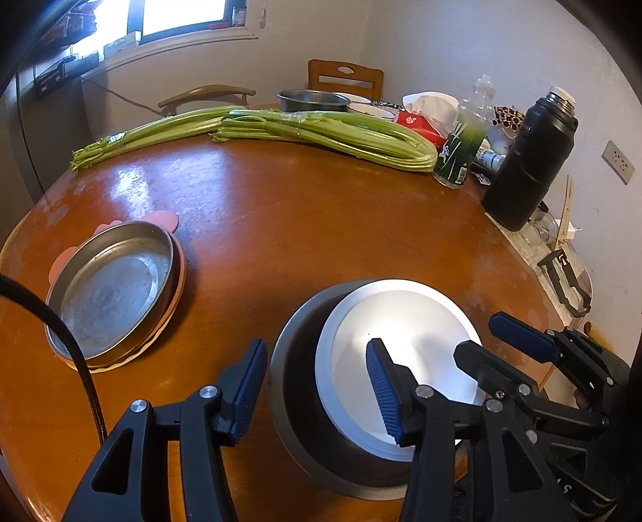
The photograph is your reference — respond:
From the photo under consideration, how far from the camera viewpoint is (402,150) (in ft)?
1.17

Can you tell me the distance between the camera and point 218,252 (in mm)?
226

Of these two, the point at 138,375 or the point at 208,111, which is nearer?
the point at 138,375

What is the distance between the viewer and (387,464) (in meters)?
0.10

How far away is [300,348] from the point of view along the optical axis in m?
0.14

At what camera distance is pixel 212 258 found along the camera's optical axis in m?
0.22

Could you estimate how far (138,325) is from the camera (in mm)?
119

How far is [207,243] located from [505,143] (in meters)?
0.84

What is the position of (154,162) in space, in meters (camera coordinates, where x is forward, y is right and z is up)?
(0.320, -0.284, 0.203)

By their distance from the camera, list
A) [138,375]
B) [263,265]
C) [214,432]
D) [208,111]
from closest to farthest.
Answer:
[214,432]
[138,375]
[263,265]
[208,111]

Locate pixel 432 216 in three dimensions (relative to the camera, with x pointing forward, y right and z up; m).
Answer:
(0.320, 0.163, 0.091)

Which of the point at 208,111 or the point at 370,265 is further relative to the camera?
the point at 208,111

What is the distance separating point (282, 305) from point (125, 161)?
440mm

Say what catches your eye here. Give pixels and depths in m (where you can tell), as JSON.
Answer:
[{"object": "green bottle", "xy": [458, 157], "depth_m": 0.339}, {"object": "larger steel bowl", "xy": [297, 361], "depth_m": 0.130}, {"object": "pale metal bowl", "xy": [413, 329], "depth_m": 0.159}, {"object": "steel plate", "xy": [108, 289], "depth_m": 0.155}, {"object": "round wooden table", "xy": [301, 225], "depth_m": 0.264}, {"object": "steel pot", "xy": [313, 100]}]

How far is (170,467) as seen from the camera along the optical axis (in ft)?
0.36

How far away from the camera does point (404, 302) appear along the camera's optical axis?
15.3cm

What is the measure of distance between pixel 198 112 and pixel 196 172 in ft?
0.62

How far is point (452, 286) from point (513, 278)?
0.14 meters
